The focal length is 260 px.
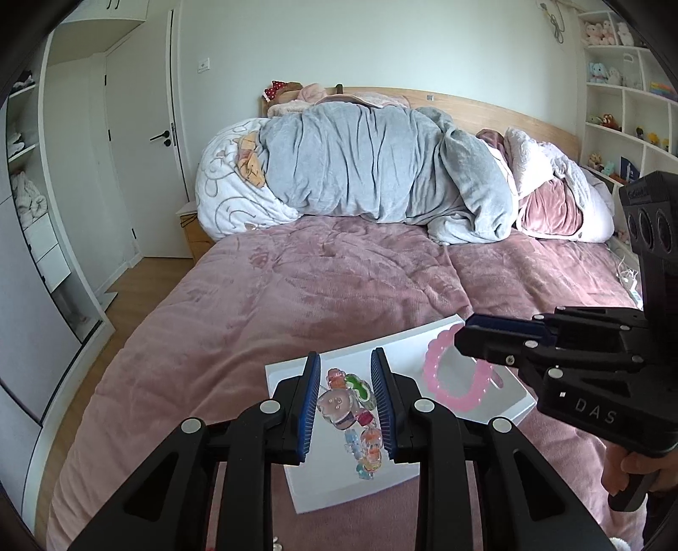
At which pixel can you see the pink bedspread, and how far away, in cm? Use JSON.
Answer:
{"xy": [321, 288], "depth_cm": 58.0}

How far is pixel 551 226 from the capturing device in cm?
75.0

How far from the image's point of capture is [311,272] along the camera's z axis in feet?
2.046

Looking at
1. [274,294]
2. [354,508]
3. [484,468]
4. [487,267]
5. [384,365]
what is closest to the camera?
[484,468]

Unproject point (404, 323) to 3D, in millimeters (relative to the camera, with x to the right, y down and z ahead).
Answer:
(122, 60, 500)

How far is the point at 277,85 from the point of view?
100.4 cm

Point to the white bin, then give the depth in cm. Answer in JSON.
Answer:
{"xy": [296, 479], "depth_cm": 19.3}

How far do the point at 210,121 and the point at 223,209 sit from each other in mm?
1004

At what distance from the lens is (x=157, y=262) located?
5.962 feet

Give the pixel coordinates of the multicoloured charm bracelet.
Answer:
[351, 418]

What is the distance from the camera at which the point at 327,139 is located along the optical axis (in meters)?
0.706

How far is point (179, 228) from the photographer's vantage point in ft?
5.493

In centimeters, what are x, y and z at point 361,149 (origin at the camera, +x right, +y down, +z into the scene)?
(6.1, -44.4, 72.2)

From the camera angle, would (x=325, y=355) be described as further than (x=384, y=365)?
Yes

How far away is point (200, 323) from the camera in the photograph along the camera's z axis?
1.468ft

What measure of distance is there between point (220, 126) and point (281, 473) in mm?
1680

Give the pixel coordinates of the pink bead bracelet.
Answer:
(455, 373)

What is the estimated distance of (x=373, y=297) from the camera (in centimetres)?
56.1

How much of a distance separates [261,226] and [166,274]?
1.369 m

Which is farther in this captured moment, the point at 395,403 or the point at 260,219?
the point at 260,219

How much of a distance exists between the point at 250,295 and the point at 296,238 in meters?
0.293

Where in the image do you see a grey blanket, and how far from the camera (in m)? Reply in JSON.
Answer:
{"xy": [373, 168], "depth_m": 0.743}
